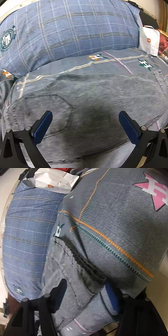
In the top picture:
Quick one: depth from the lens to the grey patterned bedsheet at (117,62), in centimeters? approximately 31.8 centimeters
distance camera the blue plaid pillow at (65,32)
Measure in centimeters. approximately 34.9 centimeters
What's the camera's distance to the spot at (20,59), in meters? approximately 0.320 meters
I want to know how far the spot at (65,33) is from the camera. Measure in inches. approximately 13.8 inches
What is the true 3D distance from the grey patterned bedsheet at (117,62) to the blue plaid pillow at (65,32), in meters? approximately 0.299 meters
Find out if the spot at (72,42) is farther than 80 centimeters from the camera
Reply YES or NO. NO
